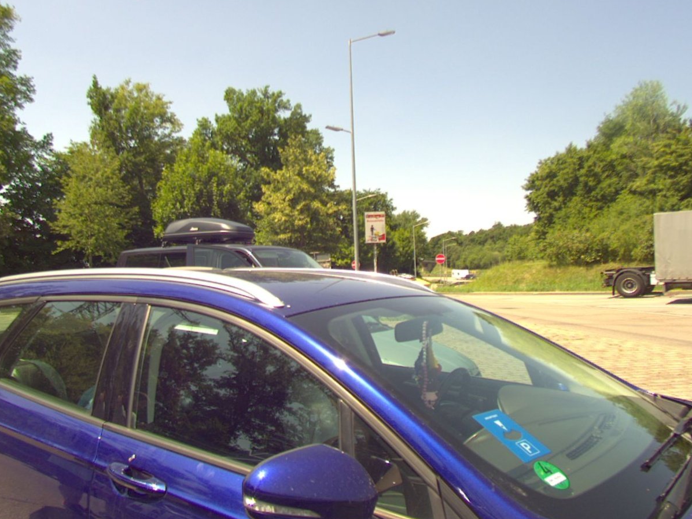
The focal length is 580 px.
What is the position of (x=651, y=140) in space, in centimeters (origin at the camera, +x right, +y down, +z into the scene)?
(2236, -853, 4656)

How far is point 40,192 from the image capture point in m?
37.6

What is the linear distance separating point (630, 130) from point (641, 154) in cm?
344

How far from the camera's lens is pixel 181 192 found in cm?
3407

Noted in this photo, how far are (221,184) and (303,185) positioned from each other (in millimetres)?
12656

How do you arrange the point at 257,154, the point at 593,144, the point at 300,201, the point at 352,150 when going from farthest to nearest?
the point at 257,154
the point at 593,144
the point at 352,150
the point at 300,201

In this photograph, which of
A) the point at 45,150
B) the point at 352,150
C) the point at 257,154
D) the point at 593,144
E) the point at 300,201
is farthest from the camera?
the point at 257,154

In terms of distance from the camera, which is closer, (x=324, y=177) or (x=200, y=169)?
(x=324, y=177)

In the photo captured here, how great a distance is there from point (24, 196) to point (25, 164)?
3.59m

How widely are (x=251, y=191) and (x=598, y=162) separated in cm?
3624

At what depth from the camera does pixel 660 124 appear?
149 ft

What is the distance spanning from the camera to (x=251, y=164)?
70163 mm

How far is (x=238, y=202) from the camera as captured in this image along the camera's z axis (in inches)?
1390

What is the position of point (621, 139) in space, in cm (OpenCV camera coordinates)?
(2032, -874, 4676)

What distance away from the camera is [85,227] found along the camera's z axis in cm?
3071

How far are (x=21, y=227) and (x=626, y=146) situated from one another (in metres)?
48.6

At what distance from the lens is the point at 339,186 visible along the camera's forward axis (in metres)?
24.8

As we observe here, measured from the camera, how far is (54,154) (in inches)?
1777

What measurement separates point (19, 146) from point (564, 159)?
4169 centimetres

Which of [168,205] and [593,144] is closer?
[168,205]

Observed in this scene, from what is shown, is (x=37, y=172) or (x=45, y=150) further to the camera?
(x=45, y=150)

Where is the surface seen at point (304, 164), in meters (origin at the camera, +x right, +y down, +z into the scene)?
(-1.88, -4.00, 24.95)

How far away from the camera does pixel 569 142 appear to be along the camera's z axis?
5105cm
